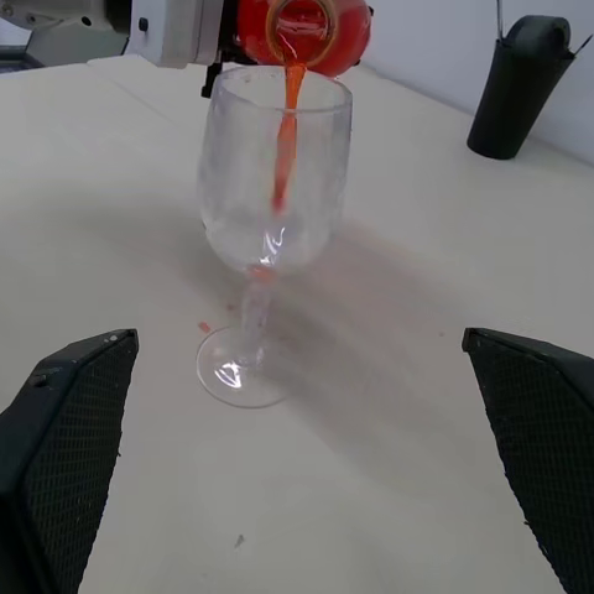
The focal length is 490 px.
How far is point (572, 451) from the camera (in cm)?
7.0
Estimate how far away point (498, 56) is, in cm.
51.9
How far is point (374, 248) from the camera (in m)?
0.420
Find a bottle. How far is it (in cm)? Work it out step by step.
Position in the image: (322, 36)
Edge pixels: (239, 38), (369, 38)
Size in pixels = 369 - 239 = 130 px
Real size ≈ 6.4 cm
Depth = focal length × real size / size in pixels = 490 × 6.4 / 130 = 24.1 cm
